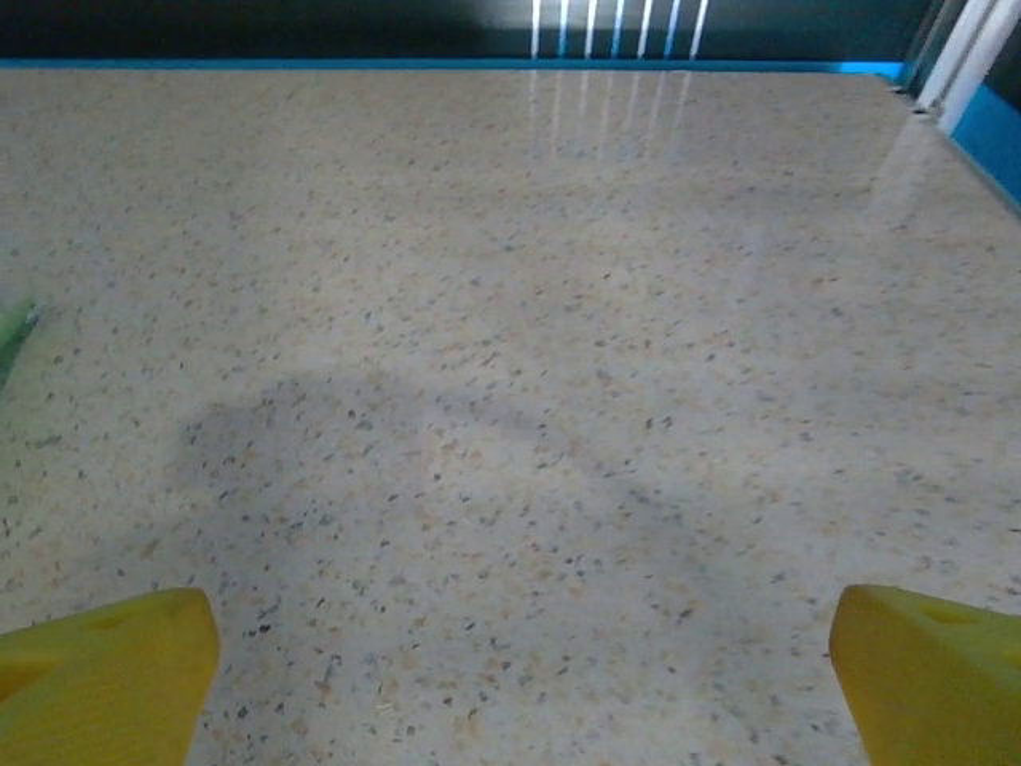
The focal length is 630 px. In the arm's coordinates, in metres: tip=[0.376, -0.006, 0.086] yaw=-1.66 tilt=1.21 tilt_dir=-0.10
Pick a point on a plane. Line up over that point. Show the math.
Plane: pixel (13, 327)
Going straight down, the gripper lands at: (510, 746)
Gap right in the image ~ -0.187 m
Gap up in the image ~ 0.136 m
Image right, in the arm's axes = (cos(yaw), sin(yaw)) = (cos(-1.66), sin(-1.66)) = (-0.089, -0.996)
Image up, in the arm's axes = (-sin(yaw), cos(yaw)) = (0.996, -0.089)
Move = gap right * image right + gap up * image up = -0.187 * (-0.089, -0.996) + 0.136 * (0.996, -0.089) = (0.152, 0.174) m
New position = tip + move = (0.376, -0.006) + (0.152, 0.174) = (0.528, 0.168) m
Length of the move = sqrt(0.152**2 + 0.174**2) = 0.231 m
Lined up already (within 0.02 m)? 0.231 >= 0.02, so no
